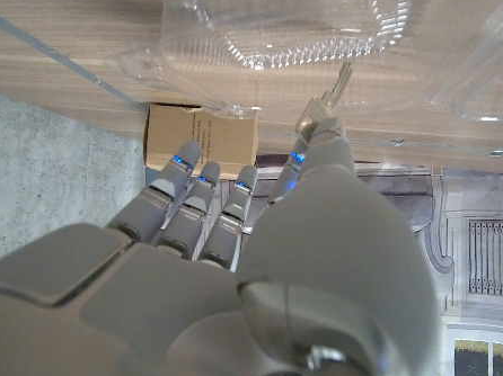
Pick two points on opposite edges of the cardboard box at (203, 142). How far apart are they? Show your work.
Real size ≈ 15.5 cm
Edge pixels: (145, 134), (256, 150)
Size in the image = sqrt((256 - 145)^2 + (150 - 134)^2) = 112 px
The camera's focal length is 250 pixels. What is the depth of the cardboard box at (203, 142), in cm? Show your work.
Depth = focal length * real size / size in the image = 250 * 15.5 / 112 = 34.6 cm
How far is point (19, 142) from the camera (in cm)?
42.4
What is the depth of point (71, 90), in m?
0.333
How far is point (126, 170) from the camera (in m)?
0.724
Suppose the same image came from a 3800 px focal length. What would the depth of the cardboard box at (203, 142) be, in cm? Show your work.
Depth = focal length * real size / size in the image = 3800 * 15.5 / 112 = 525.9 cm
